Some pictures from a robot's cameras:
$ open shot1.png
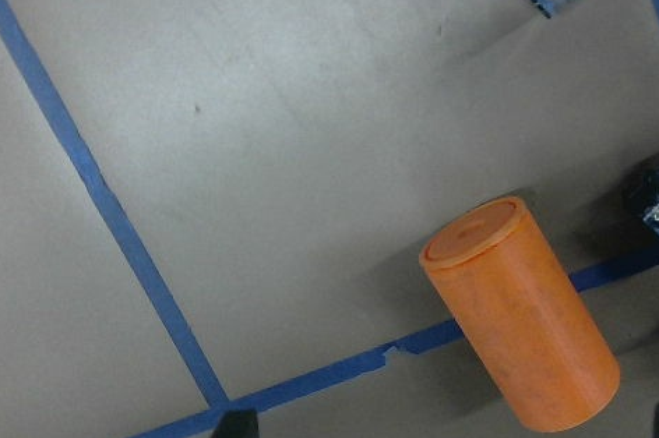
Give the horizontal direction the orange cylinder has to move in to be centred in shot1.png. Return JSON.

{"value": "left"}

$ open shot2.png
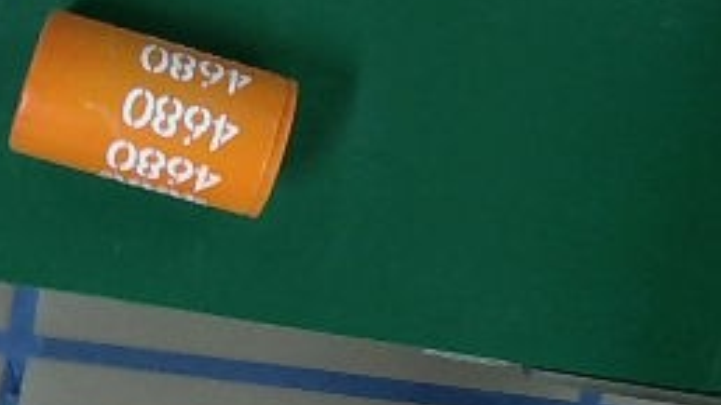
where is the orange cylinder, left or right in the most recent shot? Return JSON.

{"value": "left"}

